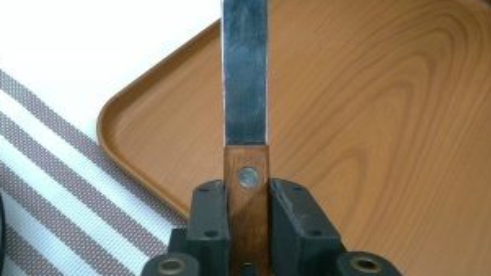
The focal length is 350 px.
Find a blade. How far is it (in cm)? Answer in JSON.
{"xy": [243, 4], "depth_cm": 9.5}
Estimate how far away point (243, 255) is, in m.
0.091
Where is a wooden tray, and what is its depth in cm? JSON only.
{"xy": [416, 74], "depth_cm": 28.5}
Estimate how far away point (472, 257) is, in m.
0.206
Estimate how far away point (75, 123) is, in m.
0.227
